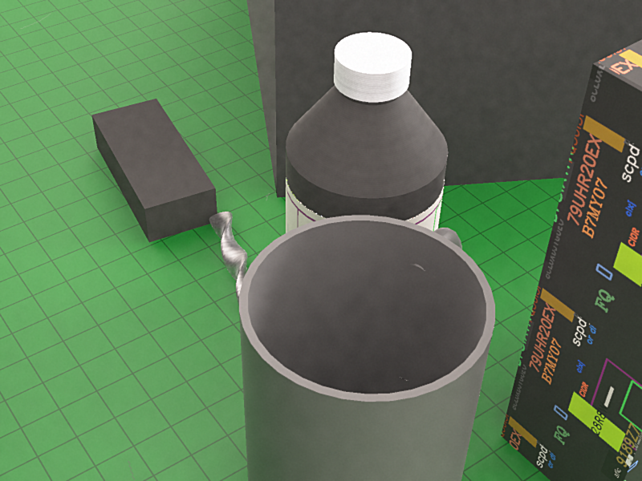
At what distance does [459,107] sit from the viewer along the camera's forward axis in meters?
0.520

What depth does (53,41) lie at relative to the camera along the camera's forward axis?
2.169 ft

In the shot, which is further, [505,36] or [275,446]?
[505,36]

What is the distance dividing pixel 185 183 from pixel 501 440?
0.695 feet

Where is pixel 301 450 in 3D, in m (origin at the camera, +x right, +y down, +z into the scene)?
(-0.007, 0.072, 0.333)

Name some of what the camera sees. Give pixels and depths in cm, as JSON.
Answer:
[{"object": "block", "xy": [155, 169], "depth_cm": 52.4}]

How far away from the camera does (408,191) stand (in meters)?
0.388

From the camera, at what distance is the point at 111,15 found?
688mm

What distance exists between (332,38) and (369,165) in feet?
0.395

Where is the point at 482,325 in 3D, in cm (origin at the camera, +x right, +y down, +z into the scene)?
(5.7, 3.0, 34.3)

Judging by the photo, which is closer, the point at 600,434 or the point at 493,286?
the point at 600,434

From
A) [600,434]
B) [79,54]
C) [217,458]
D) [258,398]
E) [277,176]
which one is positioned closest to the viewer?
[258,398]

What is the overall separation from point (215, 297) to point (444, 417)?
19.1cm

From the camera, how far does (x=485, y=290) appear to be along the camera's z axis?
1.124 feet

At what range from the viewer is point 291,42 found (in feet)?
1.572

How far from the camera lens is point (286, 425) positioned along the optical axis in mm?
329

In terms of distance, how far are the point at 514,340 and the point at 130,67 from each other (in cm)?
32.1

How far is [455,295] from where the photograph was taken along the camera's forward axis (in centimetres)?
36.8
